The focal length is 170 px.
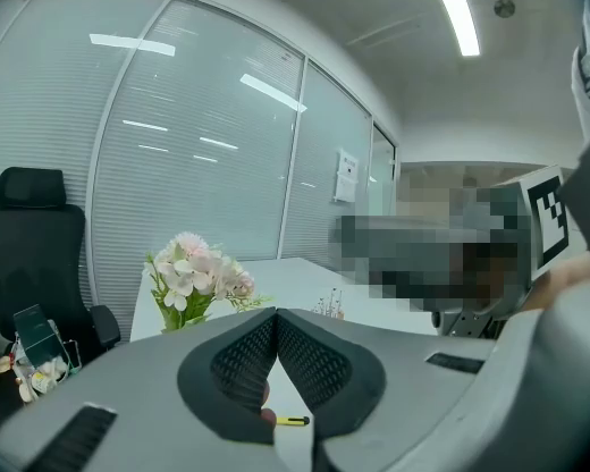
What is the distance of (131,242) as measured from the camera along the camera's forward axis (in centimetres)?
61.8

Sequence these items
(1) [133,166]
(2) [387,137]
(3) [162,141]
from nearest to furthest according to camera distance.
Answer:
(1) [133,166] → (3) [162,141] → (2) [387,137]

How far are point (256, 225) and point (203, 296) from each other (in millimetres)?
861

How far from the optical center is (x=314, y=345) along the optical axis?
0.072 m

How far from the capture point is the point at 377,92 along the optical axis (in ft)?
5.822

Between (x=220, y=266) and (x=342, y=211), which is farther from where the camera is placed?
(x=342, y=211)

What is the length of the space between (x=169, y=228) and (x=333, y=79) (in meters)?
1.784

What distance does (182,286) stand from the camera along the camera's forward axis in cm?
17.2

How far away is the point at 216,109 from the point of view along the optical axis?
72.6cm

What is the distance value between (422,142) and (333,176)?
2218 millimetres

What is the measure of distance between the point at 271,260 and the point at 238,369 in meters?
1.086

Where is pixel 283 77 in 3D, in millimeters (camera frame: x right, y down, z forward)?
(-65, -1108, 916)

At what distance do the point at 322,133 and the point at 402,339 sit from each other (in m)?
1.490

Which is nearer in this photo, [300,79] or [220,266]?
[220,266]

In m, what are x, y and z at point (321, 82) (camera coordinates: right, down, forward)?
(0.255, -1.315, 1.144)

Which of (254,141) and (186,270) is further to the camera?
(254,141)

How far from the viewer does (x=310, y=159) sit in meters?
1.216

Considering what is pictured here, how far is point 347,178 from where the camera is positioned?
1.561 meters

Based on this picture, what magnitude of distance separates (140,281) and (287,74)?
1621 millimetres

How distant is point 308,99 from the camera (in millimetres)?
1092

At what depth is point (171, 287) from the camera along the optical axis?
6.74 inches

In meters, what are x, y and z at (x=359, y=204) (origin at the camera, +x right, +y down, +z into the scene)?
(0.694, -0.329, 1.779)

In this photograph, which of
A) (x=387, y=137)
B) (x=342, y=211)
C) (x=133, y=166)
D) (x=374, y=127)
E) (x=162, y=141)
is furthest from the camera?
(x=387, y=137)
